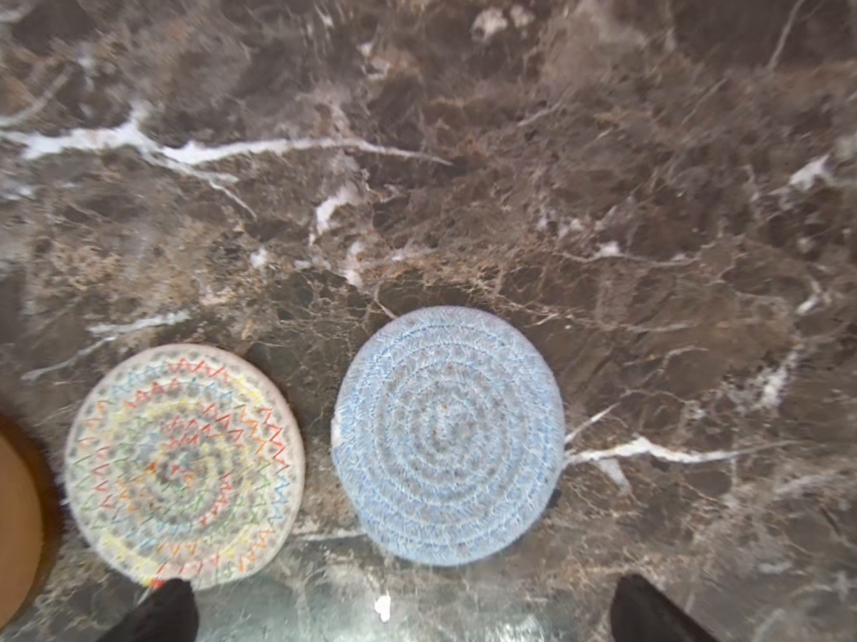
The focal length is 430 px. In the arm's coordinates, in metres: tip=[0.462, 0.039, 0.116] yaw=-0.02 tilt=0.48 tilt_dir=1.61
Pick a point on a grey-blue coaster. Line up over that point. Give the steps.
Grey-blue coaster: at (449, 428)
Going straight down, the gripper lands at: (401, 478)
Gap right in the picture ≈ 0.022 m
Gap up in the picture ≈ 0.020 m
Picture right, in the arm's axes = (cos(yaw), sin(yaw)) = (cos(-0.02), sin(-0.02)) = (1.000, -0.020)
Picture up, in the arm's axes = (-sin(yaw), cos(yaw)) = (0.020, 1.000)
Move = gap right · picture right + gap up · picture up = 0.022 · (1.000, -0.020) + 0.020 · (0.020, 1.000) = (0.022, 0.020) m
Goal = tip + move = (0.462, 0.039) + (0.022, 0.020) = (0.484, 0.059) m
Length of the move = √(0.022² + 0.020²) = 0.030 m
Already lined up (within 0.02 m)? 0.030 ≥ 0.02, so no
